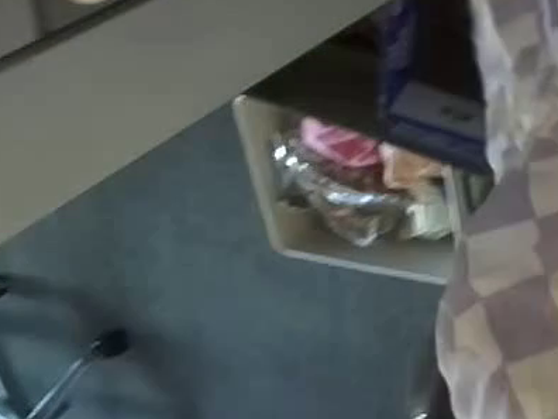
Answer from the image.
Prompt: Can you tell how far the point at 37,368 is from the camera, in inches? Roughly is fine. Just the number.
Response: 118

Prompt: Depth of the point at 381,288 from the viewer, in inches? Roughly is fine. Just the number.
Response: 78

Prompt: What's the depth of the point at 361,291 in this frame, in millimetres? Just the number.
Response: 2028

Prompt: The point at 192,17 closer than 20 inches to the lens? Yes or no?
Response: No

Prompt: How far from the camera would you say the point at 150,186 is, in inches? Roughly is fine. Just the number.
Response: 90

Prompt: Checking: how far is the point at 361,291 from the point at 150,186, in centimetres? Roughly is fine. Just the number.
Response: 53

